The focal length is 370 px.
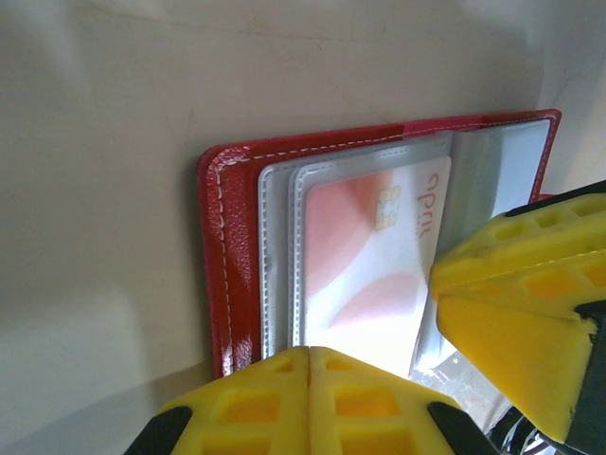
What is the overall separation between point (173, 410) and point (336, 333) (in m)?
0.051

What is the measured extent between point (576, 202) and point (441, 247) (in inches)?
1.79

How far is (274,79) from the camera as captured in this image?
0.246ft

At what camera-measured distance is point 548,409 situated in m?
0.088

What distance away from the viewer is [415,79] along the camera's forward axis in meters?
0.101

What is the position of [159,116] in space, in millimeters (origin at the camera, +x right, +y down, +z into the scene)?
(-25, -19, 64)

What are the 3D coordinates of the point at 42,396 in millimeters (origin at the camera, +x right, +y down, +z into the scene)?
(-48, 31, 67)

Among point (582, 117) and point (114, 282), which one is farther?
point (582, 117)

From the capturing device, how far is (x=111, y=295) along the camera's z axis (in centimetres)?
6.9

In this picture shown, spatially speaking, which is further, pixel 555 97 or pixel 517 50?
pixel 555 97

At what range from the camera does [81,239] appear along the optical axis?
0.063 m

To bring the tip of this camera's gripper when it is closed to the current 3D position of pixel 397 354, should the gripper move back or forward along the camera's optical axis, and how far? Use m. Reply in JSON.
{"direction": "forward", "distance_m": 0.037}

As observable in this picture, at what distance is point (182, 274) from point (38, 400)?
0.109ft

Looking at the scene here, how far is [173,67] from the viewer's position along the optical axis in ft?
0.205

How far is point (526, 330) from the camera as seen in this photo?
0.287ft

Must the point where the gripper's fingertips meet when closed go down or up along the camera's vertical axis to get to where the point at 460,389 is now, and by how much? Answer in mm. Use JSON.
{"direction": "down", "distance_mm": 61}

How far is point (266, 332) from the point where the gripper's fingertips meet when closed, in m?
0.015

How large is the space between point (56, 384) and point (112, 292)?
20 millimetres

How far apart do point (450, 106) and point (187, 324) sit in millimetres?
98

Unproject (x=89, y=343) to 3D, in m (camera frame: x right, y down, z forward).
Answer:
(-0.040, 0.022, 0.069)

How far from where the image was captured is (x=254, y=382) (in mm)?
72

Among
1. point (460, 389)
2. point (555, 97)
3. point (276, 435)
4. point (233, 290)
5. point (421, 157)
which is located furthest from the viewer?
point (460, 389)

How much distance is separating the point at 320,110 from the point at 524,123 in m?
0.093

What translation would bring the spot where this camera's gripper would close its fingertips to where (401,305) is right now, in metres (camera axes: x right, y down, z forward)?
(0.030, -0.010, 0.026)

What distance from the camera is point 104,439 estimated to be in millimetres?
79

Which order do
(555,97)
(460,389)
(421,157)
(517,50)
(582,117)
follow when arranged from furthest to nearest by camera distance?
(460,389) > (582,117) > (555,97) > (517,50) > (421,157)

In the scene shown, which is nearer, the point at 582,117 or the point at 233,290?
the point at 233,290
